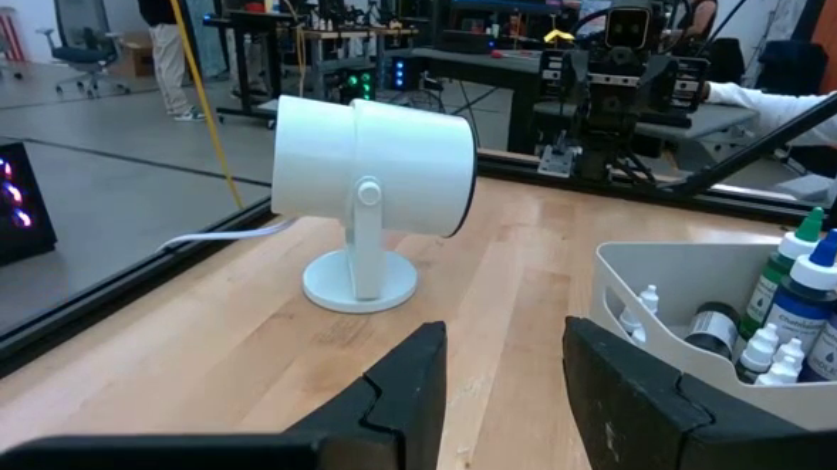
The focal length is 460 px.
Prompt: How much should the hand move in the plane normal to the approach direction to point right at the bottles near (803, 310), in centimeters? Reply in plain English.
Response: To line the gripper up with the bottles near (803, 310) in its own frame, it should move 22.4 centimeters to the right and 8.8 centimeters down.

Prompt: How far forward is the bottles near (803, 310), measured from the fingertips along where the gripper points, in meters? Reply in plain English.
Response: The approach depth from the fingertips to the bottles near (803, 310) is about 0.181 meters.

